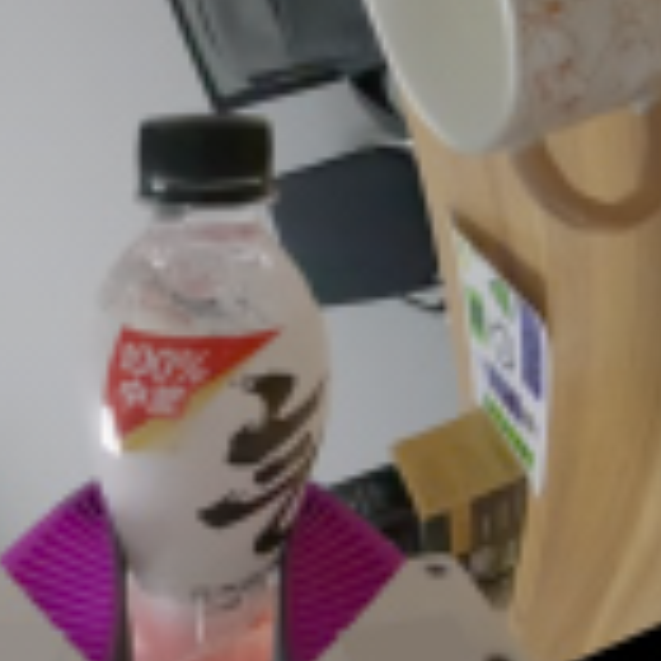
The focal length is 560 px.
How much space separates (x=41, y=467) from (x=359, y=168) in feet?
4.871

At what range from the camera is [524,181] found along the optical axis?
13.6cm

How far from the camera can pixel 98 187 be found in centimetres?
141.4

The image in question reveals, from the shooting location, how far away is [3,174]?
1328 millimetres

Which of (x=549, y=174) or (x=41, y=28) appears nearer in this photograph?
(x=549, y=174)

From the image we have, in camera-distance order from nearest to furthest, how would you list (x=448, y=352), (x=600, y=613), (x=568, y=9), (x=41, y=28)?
(x=568, y=9) → (x=600, y=613) → (x=41, y=28) → (x=448, y=352)

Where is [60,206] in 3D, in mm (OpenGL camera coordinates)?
(-754, 345, -1409)

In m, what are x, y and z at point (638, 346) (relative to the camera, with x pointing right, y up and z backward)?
(0.145, -0.012, -0.228)

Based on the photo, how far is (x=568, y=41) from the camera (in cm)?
9.9

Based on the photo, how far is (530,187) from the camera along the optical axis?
136mm

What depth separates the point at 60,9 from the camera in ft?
3.869

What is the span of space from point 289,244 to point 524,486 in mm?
1003

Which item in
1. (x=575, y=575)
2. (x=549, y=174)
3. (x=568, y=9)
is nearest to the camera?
(x=568, y=9)

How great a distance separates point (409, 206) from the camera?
1287mm

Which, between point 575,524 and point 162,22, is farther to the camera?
point 162,22

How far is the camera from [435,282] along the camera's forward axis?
139.1cm

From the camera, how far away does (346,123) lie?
1.501 meters

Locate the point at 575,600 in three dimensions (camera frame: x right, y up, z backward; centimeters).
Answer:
(20.2, -21.1, -36.0)

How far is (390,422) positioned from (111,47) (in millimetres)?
1515

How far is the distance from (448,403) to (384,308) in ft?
1.586

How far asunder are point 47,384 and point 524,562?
1590 mm

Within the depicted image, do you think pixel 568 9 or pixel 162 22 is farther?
pixel 162 22

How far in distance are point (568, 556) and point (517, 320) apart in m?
0.185
